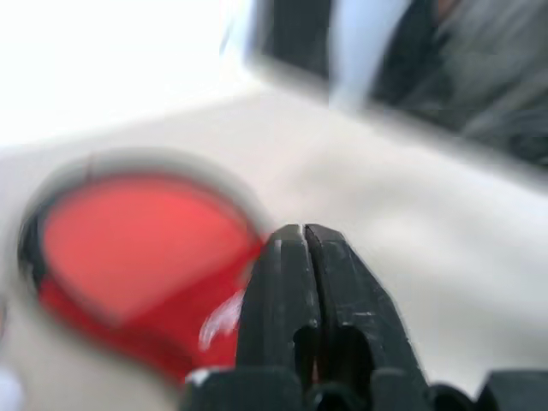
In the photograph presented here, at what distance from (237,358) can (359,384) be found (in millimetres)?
23

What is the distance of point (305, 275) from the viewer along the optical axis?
0.069 meters

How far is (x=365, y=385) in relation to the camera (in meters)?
0.060

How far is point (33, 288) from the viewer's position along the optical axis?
201 mm

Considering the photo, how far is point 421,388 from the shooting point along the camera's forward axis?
0.183 feet

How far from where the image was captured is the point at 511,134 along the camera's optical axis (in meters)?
0.836

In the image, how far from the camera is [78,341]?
0.608 ft

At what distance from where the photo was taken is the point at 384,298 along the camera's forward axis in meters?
0.067

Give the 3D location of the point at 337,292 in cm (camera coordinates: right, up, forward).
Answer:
(1.2, -1.7, 6.5)

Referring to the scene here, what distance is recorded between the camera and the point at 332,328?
0.062 meters

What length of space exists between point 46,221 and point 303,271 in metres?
0.235

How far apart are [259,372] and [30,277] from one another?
213 millimetres

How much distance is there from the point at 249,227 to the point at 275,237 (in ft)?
0.635

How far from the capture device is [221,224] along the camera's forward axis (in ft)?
0.892

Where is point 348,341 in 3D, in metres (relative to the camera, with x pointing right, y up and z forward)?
(0.014, -0.025, 0.062)

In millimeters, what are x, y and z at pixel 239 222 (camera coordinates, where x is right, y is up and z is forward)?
(-29, -13, 278)
